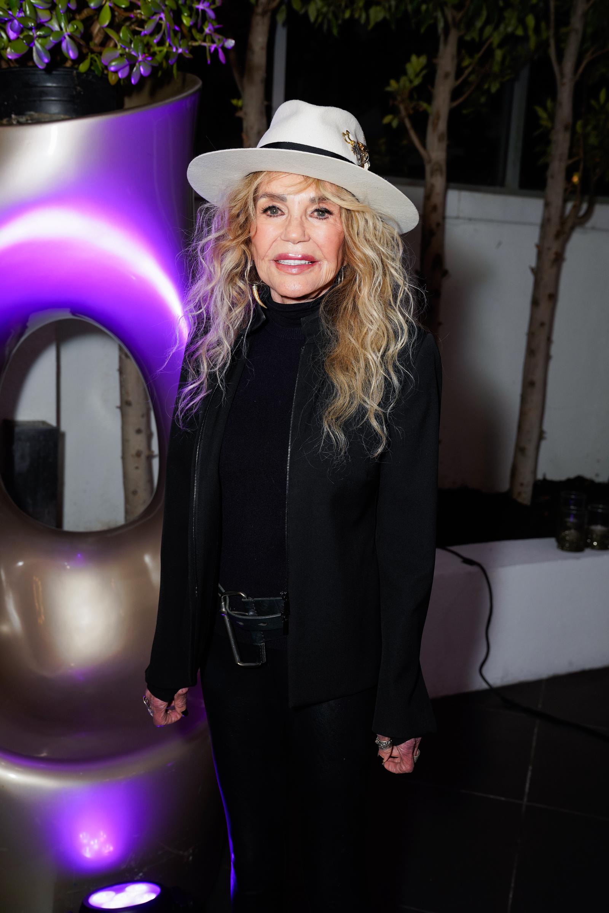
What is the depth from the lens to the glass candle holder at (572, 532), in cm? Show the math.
Edge pixels: (570, 507), (570, 552)
True span across the view ≈ 17.1 cm
Span in pixels = 552 - 507 = 45 px
Focal length ≈ 780 px
Distance = focal length · true span / span in pixels = 780 · 17.1 / 45 = 296.4 cm
